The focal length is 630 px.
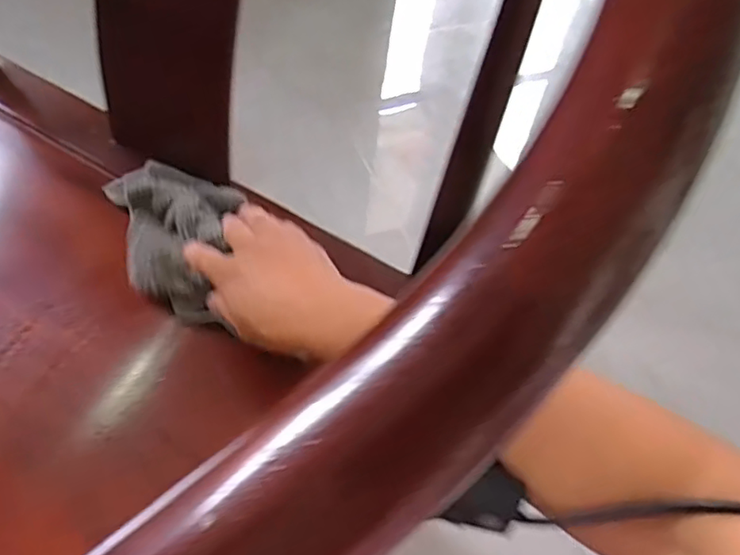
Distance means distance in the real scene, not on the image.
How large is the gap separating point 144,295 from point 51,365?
7.8cm

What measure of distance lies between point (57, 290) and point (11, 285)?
0.038 m

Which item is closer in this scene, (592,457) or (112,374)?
(592,457)

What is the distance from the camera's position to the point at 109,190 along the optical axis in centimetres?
51.2

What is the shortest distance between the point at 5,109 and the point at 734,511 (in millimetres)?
639

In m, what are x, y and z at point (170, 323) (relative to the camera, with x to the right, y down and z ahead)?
(-0.143, 0.033, 0.439)

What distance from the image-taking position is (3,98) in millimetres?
582

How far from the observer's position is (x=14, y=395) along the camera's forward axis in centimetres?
39.5

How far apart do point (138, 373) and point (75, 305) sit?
8.2 centimetres

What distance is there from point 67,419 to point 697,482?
0.353 meters

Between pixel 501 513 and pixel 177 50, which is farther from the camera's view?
pixel 177 50

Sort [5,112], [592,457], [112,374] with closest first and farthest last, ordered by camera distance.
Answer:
[592,457] → [112,374] → [5,112]

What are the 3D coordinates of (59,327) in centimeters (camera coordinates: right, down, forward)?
(-22.3, 3.6, 43.5)

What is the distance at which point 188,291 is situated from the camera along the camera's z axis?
44.5cm

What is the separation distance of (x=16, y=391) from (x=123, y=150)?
243 millimetres

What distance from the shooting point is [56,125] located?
56.6 centimetres

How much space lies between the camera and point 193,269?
0.443 m

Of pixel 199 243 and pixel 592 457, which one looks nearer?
pixel 592 457

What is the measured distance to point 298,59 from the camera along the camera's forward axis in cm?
140.9

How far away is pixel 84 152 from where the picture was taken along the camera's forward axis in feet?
1.788

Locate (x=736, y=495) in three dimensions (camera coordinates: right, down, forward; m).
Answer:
(0.158, 0.095, 0.284)

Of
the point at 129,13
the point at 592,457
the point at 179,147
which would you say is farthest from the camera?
the point at 179,147

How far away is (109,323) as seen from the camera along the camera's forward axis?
1.440 ft
